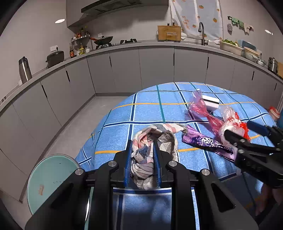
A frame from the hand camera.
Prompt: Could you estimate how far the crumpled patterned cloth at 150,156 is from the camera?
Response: ~0.107 meters.

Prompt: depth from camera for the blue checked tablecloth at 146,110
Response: ~0.300 meters.

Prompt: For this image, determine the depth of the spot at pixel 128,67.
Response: ~1.337 meters.

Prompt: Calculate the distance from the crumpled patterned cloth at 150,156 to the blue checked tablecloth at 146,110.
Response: ~0.201 meters.

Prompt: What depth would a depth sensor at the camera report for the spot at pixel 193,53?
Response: ~1.027 meters.

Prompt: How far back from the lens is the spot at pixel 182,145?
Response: ~0.206 meters.

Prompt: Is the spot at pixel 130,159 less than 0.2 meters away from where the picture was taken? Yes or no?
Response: Yes.

